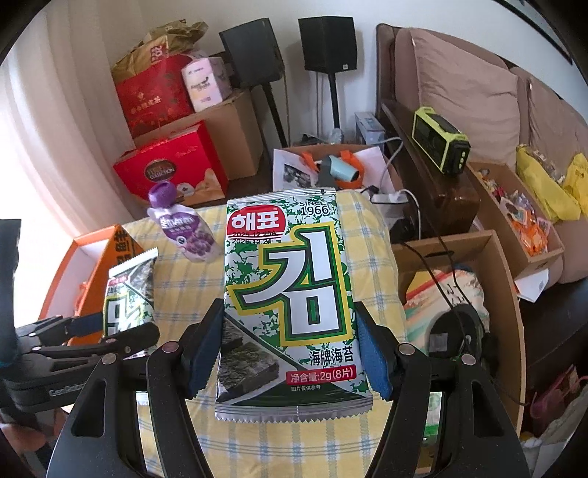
How far does the camera sit from the red gift box seen at (172, 169)? 562 millimeters
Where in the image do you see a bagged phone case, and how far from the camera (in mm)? Not found
The spot at (246, 214) vs the spot at (438, 409), which is nearer the lens? The spot at (246, 214)
